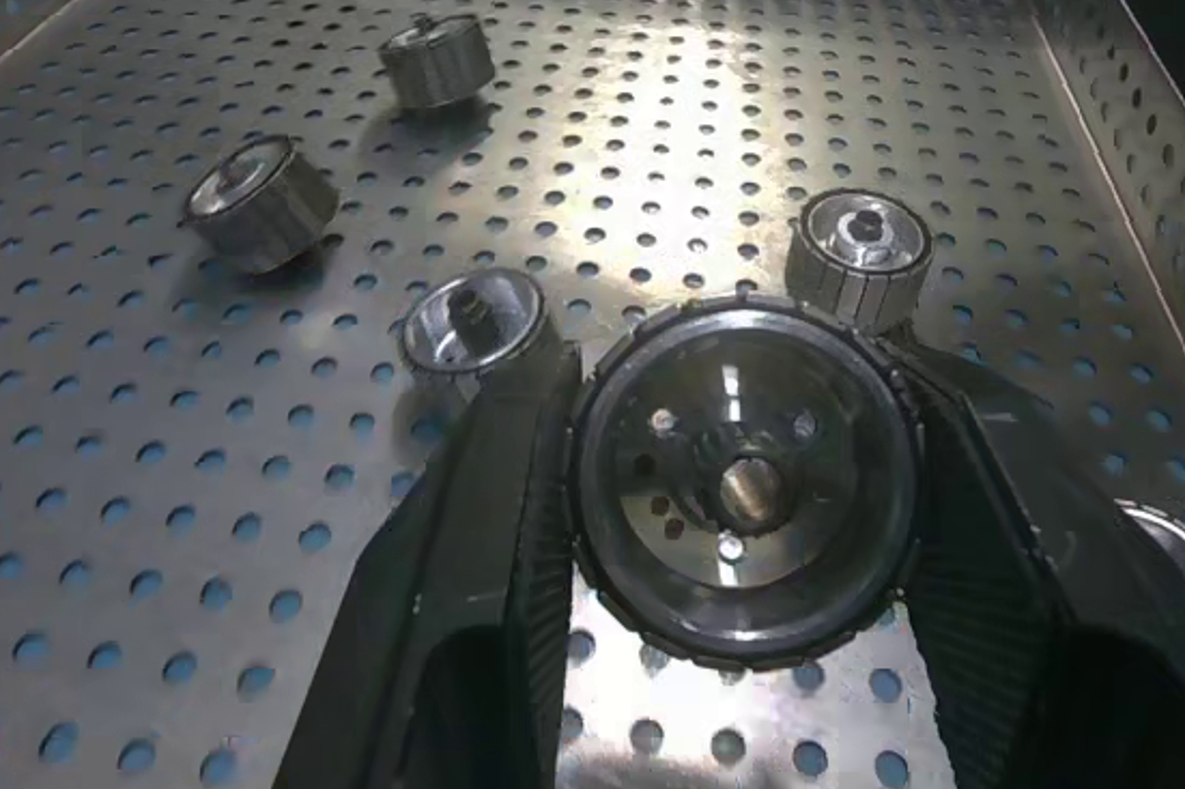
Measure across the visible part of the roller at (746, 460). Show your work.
Physical size ≈ 3.9 cm
Opposite edges: (746, 293), (746, 667)
Size in pixels = 667 - 293 = 374 px
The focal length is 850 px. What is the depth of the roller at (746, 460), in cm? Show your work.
Depth = focal length · physical size / size in pixels = 850 · 3.9 / 374 = 8.9 cm
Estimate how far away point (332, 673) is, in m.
0.06
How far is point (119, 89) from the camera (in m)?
0.31
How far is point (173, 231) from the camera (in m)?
0.25
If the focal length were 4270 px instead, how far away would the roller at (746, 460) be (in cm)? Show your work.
Depth = focal length · physical size / size in pixels = 4270 · 3.9 / 374 = 44.5 cm
